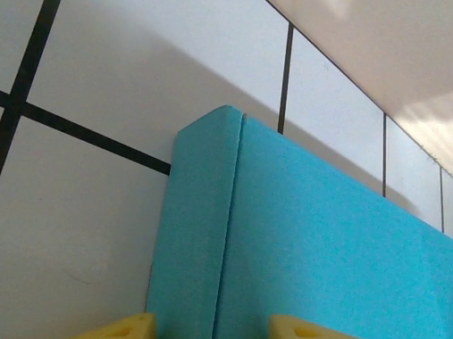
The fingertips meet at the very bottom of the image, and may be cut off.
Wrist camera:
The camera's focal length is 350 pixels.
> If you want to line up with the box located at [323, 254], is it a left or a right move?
right
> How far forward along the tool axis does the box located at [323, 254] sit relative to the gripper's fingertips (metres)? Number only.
0.028
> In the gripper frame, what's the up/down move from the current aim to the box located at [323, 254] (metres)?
up 0.005
